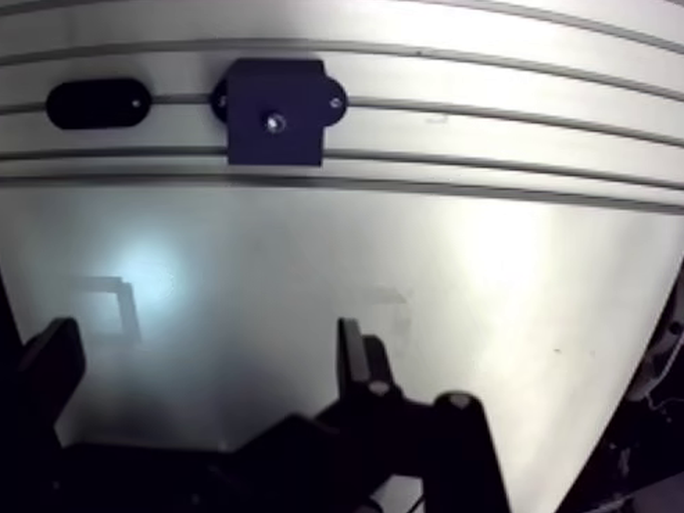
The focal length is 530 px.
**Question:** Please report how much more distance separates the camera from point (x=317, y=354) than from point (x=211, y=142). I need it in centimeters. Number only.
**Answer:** 11.0

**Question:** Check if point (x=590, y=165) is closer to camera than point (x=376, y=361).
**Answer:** no

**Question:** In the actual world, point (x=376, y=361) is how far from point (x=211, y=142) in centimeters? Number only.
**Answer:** 37.6

